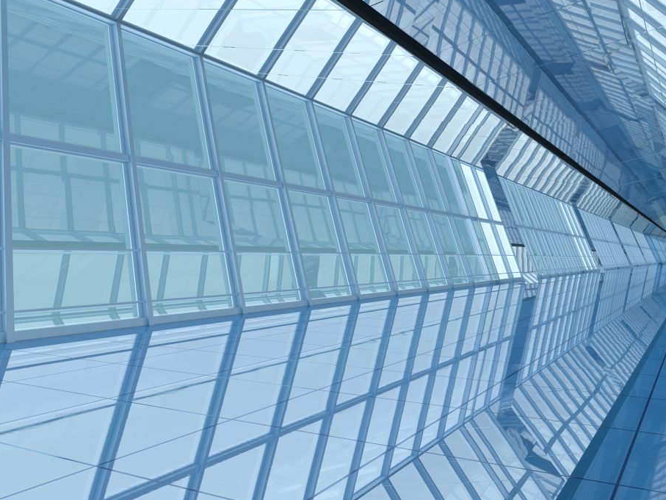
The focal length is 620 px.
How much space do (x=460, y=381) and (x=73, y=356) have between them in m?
3.45

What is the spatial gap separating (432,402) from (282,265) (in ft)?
122

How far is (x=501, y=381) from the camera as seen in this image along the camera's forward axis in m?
5.17

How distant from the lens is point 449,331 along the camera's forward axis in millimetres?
8339

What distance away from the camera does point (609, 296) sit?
15872mm

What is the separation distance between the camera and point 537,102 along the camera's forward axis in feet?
37.6

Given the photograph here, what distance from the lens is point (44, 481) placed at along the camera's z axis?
2.95 m

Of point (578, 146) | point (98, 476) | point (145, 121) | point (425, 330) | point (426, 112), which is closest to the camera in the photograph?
point (98, 476)

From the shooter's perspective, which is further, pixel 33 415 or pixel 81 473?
pixel 33 415

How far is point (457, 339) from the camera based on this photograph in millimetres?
7639

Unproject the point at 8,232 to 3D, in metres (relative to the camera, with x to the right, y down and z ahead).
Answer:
(-3.62, -0.20, 7.17)

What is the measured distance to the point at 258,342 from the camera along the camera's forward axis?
7.22m

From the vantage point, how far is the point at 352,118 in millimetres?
16653

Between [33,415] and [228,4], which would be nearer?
[33,415]

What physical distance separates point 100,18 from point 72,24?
51.5 m

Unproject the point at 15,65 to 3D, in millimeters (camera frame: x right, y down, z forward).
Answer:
(-29156, -16319, 54513)

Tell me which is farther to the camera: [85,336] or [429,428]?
[85,336]

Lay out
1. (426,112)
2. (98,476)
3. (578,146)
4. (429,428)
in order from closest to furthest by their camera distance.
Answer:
(98,476) < (429,428) < (426,112) < (578,146)

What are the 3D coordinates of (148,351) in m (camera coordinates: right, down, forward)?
(-1.77, 0.92, 6.52)

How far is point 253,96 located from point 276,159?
115 ft

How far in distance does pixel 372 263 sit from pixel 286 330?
94.4 feet

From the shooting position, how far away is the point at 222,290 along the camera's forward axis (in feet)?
149

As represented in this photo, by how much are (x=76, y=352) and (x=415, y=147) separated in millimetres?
36030
